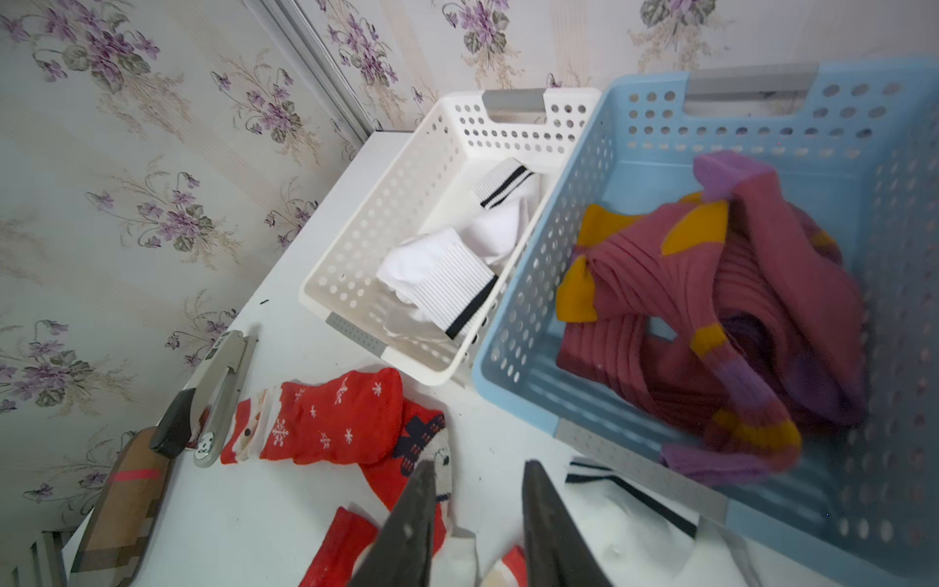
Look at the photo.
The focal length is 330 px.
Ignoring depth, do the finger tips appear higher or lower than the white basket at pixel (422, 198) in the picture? lower
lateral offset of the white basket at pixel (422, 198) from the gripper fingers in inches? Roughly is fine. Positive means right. -3
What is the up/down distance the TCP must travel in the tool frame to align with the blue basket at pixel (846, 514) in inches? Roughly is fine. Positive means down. 3
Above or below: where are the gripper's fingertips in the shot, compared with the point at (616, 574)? above
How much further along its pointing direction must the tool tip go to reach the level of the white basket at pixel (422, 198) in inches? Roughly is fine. 15
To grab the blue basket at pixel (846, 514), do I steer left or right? right
